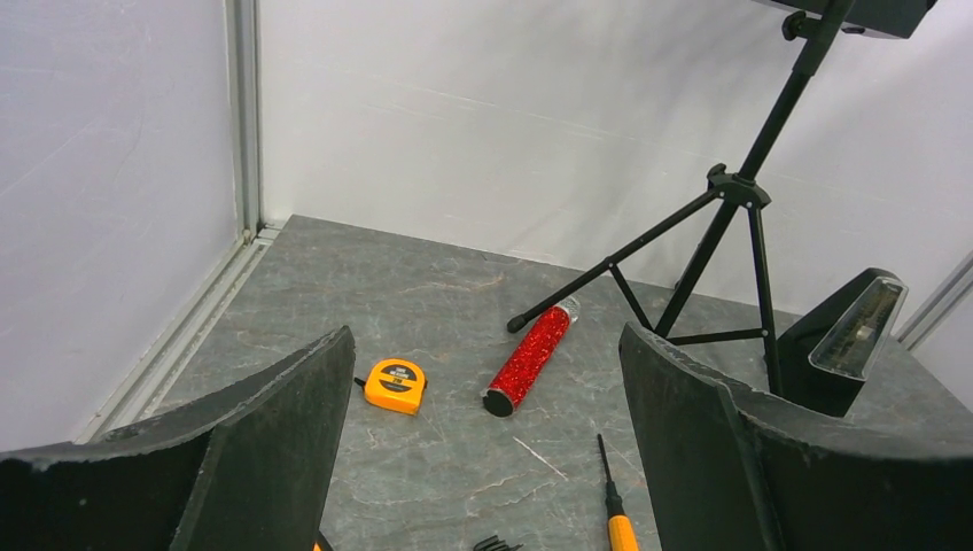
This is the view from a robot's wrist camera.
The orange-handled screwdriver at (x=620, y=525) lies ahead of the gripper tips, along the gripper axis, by three centimetres.
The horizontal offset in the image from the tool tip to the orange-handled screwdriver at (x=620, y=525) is twelve centimetres right.
